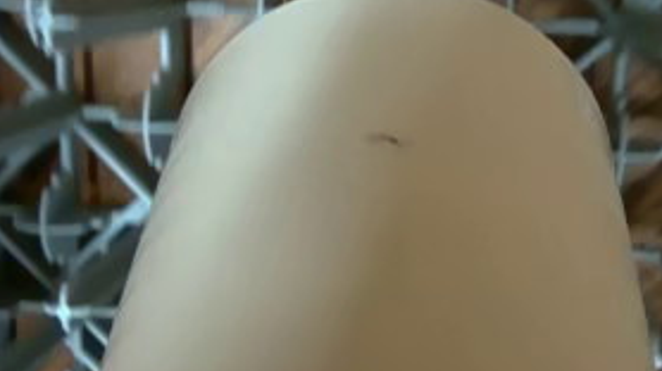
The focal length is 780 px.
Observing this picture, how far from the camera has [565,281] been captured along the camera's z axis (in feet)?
0.26

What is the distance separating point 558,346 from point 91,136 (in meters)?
0.24

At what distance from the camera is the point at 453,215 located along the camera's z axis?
7.9cm

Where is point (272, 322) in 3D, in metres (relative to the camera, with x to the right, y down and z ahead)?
(-0.005, 0.013, 0.072)

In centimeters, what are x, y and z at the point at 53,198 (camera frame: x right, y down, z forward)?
(-10.1, 0.5, 28.9)

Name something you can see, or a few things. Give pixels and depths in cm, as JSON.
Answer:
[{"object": "cup", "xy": [379, 296], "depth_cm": 7.2}]

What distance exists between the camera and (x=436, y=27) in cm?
9.8

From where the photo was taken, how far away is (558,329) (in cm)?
7.5

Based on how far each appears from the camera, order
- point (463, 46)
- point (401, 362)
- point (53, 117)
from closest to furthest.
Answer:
point (401, 362) → point (463, 46) → point (53, 117)

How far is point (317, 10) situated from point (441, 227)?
1.54 inches

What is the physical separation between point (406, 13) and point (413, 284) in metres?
0.04

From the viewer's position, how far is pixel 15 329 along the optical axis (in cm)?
30.6

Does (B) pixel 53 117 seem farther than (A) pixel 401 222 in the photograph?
Yes

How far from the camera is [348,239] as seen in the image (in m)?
0.08

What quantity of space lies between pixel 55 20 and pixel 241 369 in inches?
8.65

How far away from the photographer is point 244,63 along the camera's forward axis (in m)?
0.10

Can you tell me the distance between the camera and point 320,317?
7.1 centimetres

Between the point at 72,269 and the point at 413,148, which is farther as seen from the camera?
the point at 72,269
